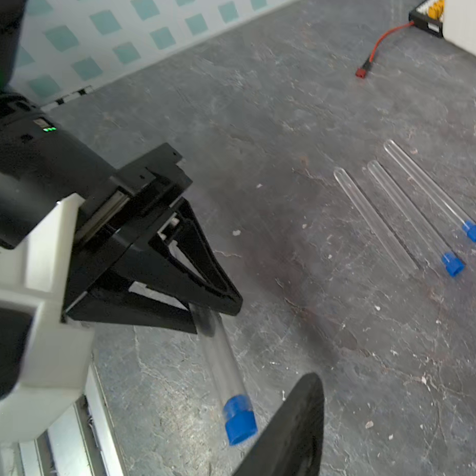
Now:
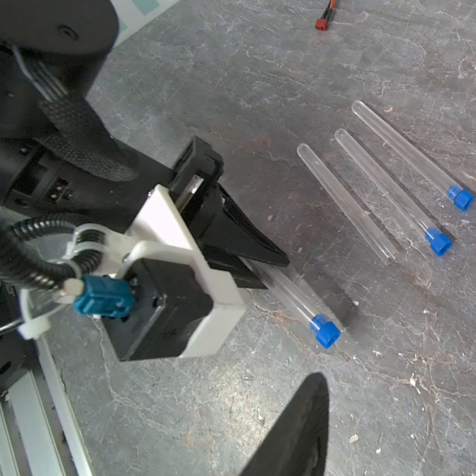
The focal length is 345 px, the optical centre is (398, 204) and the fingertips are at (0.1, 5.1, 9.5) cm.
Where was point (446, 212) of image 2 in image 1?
[458, 242]
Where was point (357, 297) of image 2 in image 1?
[379, 303]
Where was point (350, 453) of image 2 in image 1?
[365, 437]
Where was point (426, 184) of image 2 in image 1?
[443, 216]
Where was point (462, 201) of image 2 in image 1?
[474, 234]
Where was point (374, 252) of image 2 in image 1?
[396, 266]
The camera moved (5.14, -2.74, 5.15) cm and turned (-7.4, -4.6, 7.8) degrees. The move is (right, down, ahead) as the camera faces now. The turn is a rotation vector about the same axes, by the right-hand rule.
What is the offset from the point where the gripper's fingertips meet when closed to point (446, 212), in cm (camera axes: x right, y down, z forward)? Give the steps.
Match in image 1: (458, 242)
Lens distortion: small
With the camera's turn undone = (458, 242) rotated by (7.4, 4.6, -7.8) degrees = (488, 187)
Parallax in x = 488 - 446 = 42 px
Pixels from centre = 488 - 398 = 90 px
Depth = (focal length × move right - pixels from centre × move ahead) / parallax = (345 × 5.14 - 90 × 5.15) / 42 = (1773.3 - 463.5) / 42 = 1309.8 / 42 = 31.2 cm
Right of the camera = (x - centre x) × depth / focal length = (446 - 398) × 31.2 / 345 = 4.3 cm
Down from the camera = (y - centre y) × depth / focal length = (212 - 204) × 31.2 / 345 = 0.7 cm
Offset = (right, down, depth) - fingertips = (4.3, 0.7, 31.2) - (0.1, 5.1, 9.5) = (4.2, -4.4, 21.7) cm
Between the fingers? no
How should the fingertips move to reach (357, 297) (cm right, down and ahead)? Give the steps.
Match in image 1: (379, 303)
Lens distortion: small
With the camera's turn undone = (379, 303) rotated by (7.4, 4.6, -7.8) degrees = (417, 256)
Parallax in x = 417 - 357 = 60 px
Pixels from centre = 417 - 398 = 19 px
Depth = (focal length × move right - pixels from centre × move ahead) / parallax = (345 × 5.14 - 19 × 5.15) / 60 = (1773.3 - 97.85) / 60 = 1675.45 / 60 = 27.9 cm
Right of the camera ≈ -3.3 cm
Down from the camera ≈ 7.0 cm
Offset = (right, down, depth) - fingertips = (-3.3, 7.0, 27.9) - (0.1, 5.1, 9.5) = (-3.4, 1.9, 18.4) cm
Between the fingers? no
